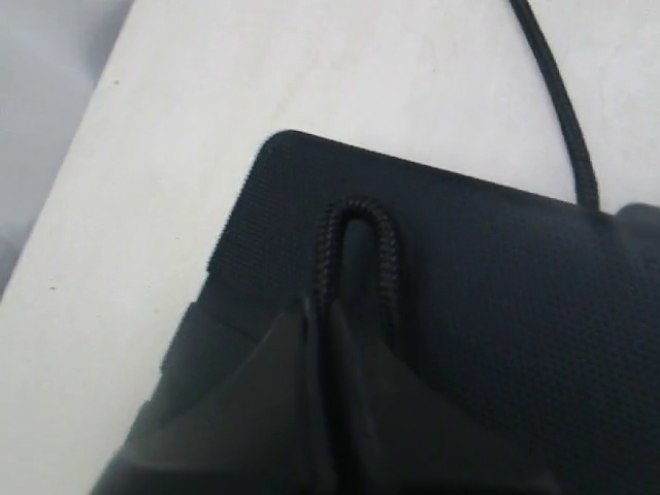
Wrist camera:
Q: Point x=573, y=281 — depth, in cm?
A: 12.7
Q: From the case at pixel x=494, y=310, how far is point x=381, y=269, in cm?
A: 3.2
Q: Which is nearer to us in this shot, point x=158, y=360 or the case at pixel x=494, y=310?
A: case at pixel x=494, y=310
